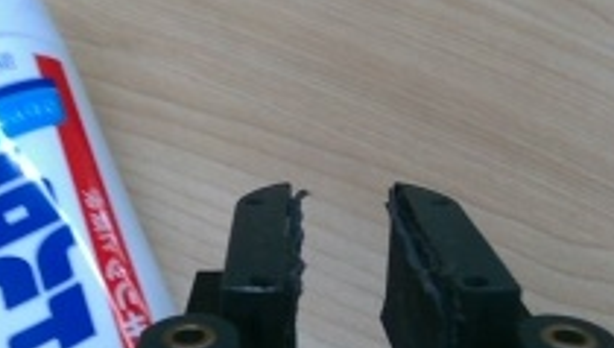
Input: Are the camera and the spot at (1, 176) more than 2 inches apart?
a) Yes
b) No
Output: a
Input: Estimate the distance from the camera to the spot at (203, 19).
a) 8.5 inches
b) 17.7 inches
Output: a
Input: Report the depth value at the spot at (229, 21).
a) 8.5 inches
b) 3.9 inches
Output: a
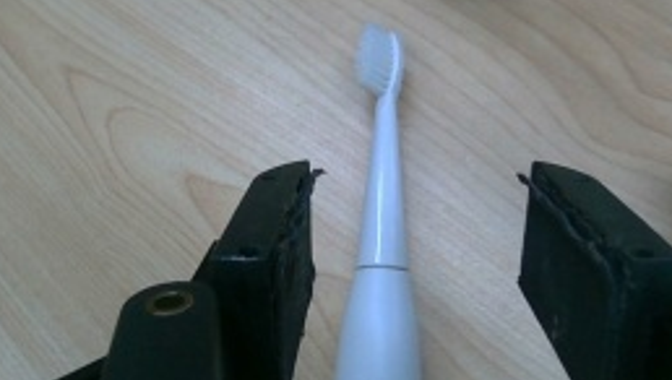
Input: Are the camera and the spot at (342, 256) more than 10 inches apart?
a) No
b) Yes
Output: a
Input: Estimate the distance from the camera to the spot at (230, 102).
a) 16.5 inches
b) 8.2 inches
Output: b
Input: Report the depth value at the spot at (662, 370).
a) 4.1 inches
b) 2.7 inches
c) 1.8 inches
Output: b
